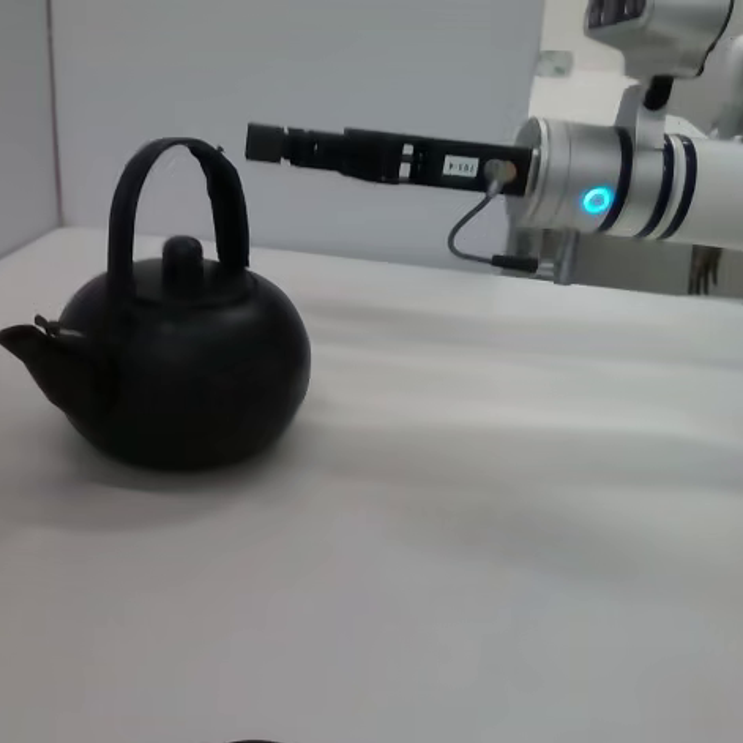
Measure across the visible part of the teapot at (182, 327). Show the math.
Real span ≈ 13.5 cm
Opposite edges: (92, 444), (248, 242)
Apparent span = sqrt((248 - 92)^2 + (444 - 242)^2) = 255 px
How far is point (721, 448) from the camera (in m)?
0.535
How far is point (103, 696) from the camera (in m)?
0.343
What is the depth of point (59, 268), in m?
0.771
